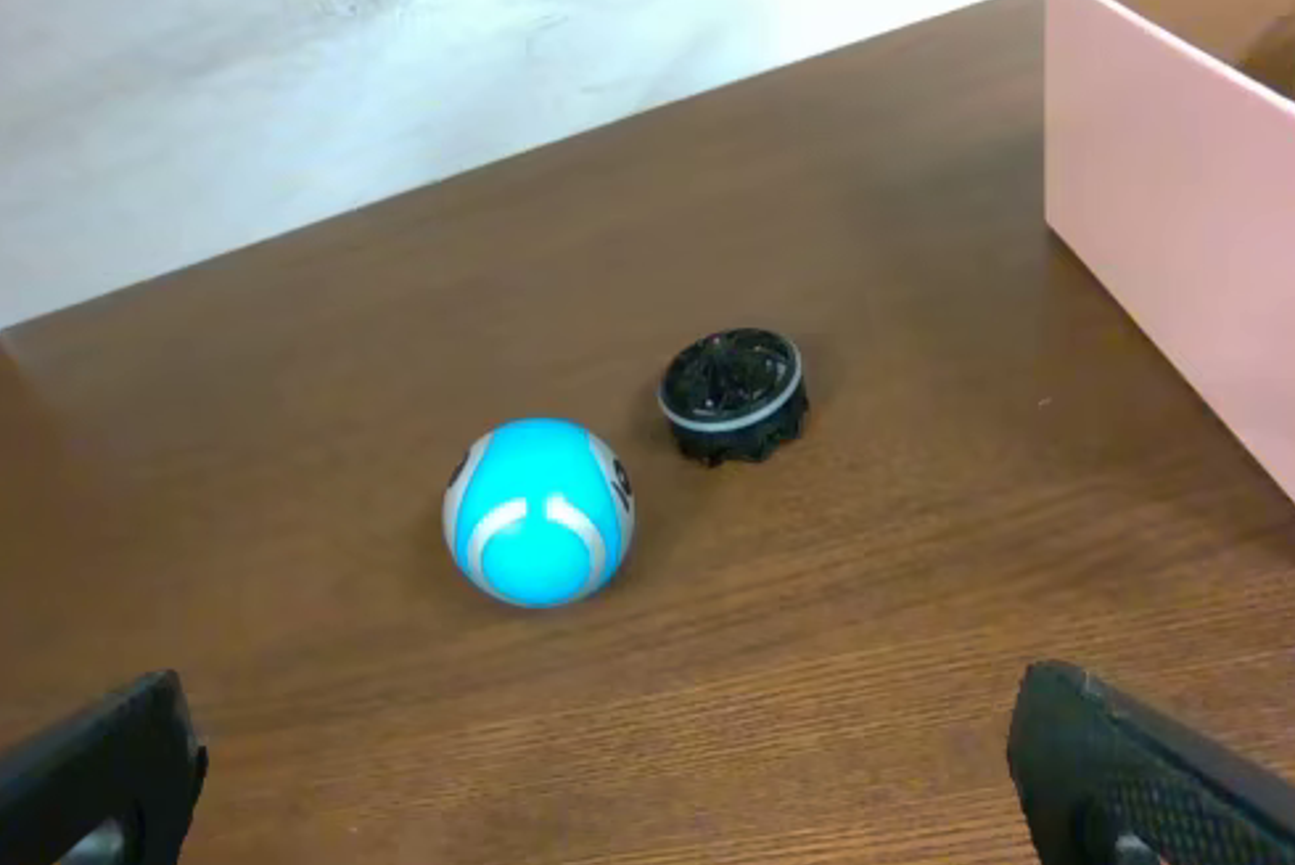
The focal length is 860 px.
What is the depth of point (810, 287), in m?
0.370
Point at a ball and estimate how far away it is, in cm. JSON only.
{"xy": [537, 511], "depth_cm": 25.0}
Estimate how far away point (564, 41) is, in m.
0.544
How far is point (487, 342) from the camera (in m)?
0.422
